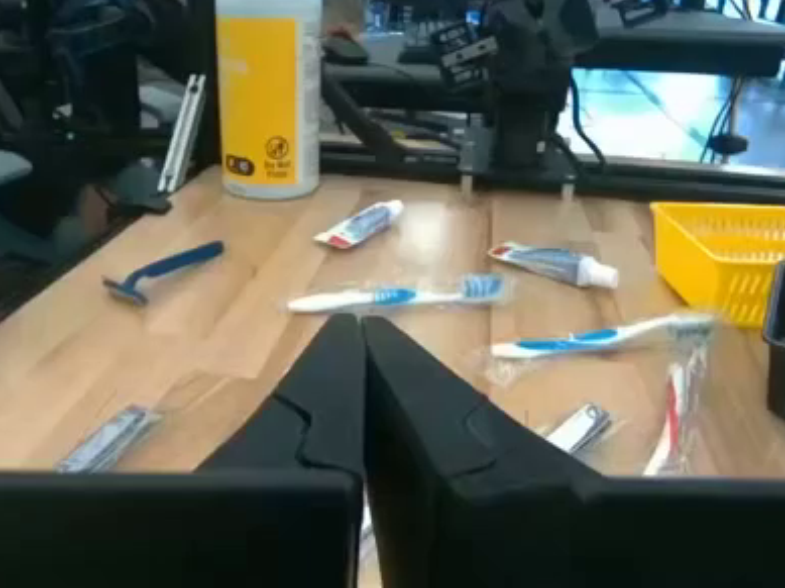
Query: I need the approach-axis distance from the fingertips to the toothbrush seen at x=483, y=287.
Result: Roughly 14.1in ahead of the tips.
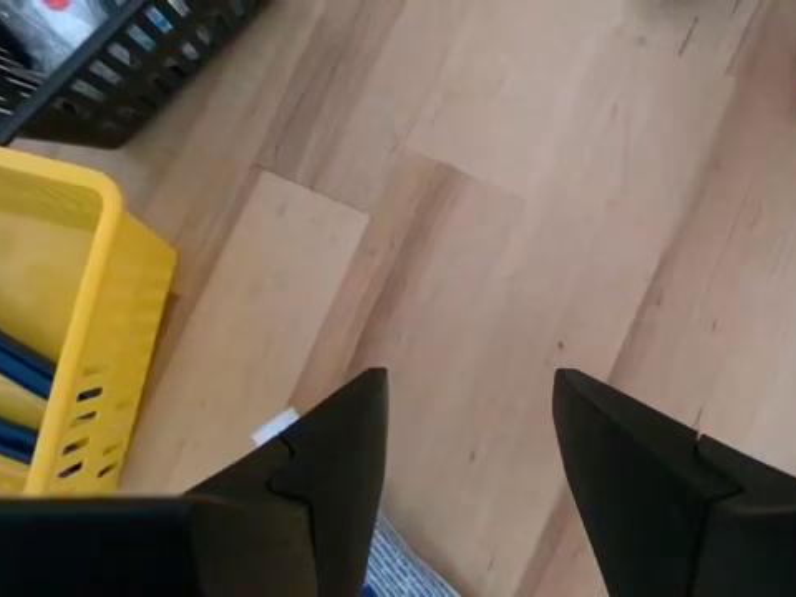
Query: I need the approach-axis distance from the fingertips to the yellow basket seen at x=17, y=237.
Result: Roughly 3.3in ahead of the tips.
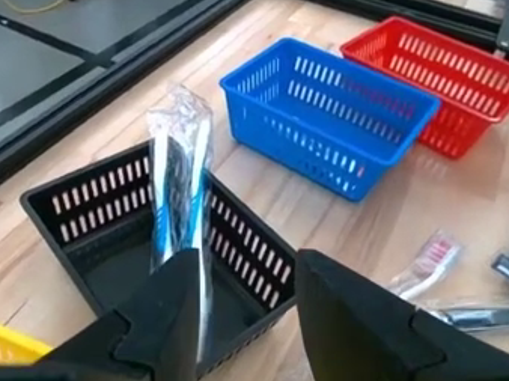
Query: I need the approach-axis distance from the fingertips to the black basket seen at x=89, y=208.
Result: Roughly 8.3in ahead of the tips.
